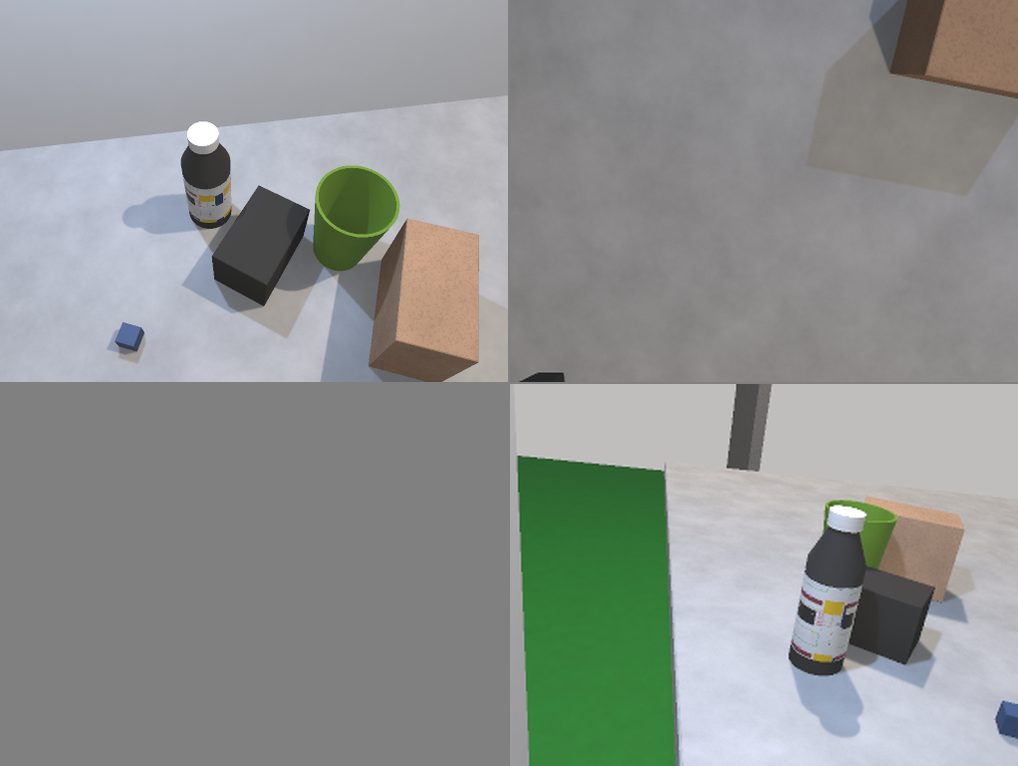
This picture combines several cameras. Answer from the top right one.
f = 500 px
How much distance lies between the spot at pixel (911, 185) and the box @ (1004, 36), point to point? (in millimetres) Return JSON. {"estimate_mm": 159}
Range to the box @ (1004, 36)? (in millimetres) Return JSON. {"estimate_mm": 322}
How far into the scene is the spot at pixel (947, 191), counting from the camera? (in millimetres) Return JSON. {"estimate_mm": 449}
Give the depth of the spot at pixel (853, 243) relative to the camera. (in millimetres) Return JSON. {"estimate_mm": 462}
